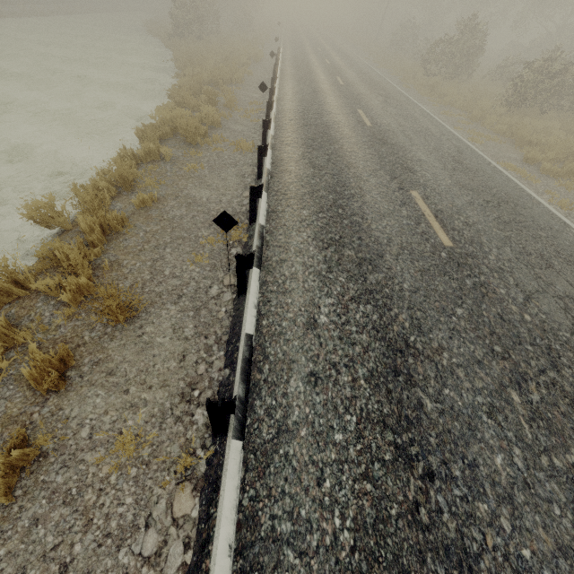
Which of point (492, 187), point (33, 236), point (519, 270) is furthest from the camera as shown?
point (492, 187)

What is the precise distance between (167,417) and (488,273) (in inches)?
213

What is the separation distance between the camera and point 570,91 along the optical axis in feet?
50.2

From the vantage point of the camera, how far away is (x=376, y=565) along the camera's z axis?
2.29 metres

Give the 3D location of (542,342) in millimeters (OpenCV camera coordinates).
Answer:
(3542, 766, 3984)

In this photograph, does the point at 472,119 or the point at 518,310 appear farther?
the point at 472,119

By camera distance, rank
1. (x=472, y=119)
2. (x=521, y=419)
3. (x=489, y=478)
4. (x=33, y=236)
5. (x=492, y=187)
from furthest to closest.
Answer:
(x=472, y=119)
(x=492, y=187)
(x=33, y=236)
(x=521, y=419)
(x=489, y=478)

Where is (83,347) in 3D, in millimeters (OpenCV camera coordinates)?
(-2613, 779, 3691)

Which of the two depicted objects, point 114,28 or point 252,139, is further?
point 114,28

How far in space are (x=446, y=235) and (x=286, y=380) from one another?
4496 mm

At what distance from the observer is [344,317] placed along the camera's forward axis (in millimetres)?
4078

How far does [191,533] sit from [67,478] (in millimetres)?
1311

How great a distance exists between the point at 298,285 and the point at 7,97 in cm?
1676

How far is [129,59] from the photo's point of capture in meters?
19.9

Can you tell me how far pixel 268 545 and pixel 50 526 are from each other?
189cm

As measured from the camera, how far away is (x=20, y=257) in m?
5.35

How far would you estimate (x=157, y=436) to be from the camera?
3.03m

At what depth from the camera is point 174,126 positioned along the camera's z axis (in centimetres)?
934

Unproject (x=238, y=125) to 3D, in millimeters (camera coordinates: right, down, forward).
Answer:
(-1779, -5892, 10445)

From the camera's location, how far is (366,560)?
2311 millimetres

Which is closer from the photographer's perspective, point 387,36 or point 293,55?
point 293,55
